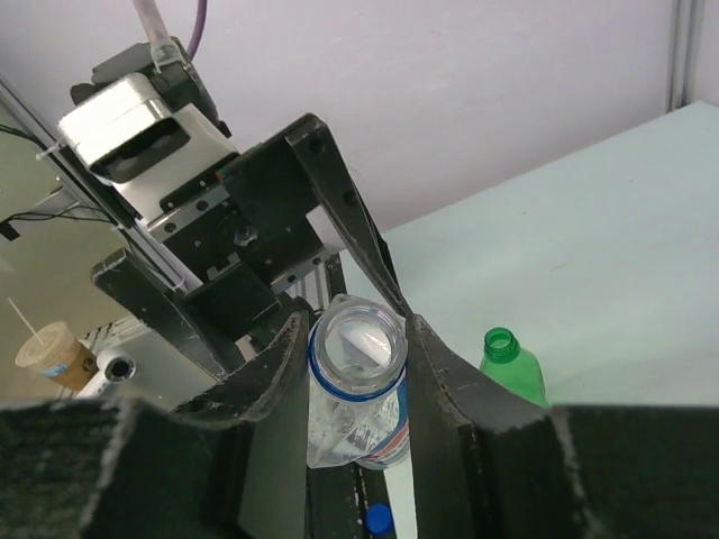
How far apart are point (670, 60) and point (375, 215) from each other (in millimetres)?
595

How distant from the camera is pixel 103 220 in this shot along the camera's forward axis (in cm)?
76.4

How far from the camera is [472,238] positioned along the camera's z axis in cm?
74.2

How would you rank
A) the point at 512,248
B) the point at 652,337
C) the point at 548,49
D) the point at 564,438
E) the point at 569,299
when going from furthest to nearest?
the point at 548,49 → the point at 512,248 → the point at 569,299 → the point at 652,337 → the point at 564,438

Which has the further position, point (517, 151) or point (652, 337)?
point (517, 151)

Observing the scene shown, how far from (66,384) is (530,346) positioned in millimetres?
804

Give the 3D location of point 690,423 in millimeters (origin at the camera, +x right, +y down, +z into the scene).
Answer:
(26, 12, 35)

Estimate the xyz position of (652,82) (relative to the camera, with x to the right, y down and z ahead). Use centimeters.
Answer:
(52.9, -34.9, 79.8)

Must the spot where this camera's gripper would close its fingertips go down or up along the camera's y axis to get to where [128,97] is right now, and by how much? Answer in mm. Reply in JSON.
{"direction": "up", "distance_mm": 93}

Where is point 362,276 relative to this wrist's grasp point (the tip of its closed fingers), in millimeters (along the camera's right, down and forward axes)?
(-2, -9, 627)

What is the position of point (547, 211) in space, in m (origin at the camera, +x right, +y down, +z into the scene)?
(0.301, -0.100, 0.720)

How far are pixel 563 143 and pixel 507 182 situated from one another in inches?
5.96

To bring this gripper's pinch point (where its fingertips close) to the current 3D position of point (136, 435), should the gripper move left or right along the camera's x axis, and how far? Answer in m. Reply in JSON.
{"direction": "left", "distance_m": 0.016}

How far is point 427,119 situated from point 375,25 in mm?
180

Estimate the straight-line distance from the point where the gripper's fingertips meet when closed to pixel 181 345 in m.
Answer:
0.13

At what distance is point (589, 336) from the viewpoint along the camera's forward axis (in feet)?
1.76

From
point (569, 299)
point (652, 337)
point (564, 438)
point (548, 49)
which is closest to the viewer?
point (564, 438)

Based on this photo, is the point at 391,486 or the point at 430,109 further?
the point at 430,109

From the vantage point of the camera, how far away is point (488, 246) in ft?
2.34

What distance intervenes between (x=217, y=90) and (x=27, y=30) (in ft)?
0.83

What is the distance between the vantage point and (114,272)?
21.4 centimetres

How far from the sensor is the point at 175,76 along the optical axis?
8.01 inches

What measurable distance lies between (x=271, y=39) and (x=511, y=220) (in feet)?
1.56

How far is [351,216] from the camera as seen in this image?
0.24 metres

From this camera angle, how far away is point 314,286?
31.64 inches

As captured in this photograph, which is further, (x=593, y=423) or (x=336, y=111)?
(x=336, y=111)

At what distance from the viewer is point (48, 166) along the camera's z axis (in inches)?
27.31
